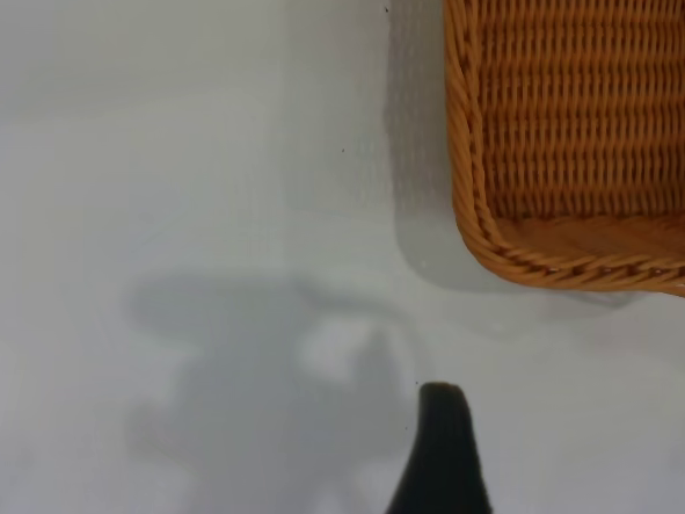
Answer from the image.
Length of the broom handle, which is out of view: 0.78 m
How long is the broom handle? 0.78 m
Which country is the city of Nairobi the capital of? Nairobi is the capital of Kenya.
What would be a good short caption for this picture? Wicker basket at the corner of a white surface view
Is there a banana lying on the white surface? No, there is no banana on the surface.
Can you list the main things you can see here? A woven basket, a white surface, a dark gripper tip and shadows
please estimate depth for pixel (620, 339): 398 mm.
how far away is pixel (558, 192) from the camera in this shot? 388 mm.
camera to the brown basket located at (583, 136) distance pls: 389 mm.
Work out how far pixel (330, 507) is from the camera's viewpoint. 377 mm.
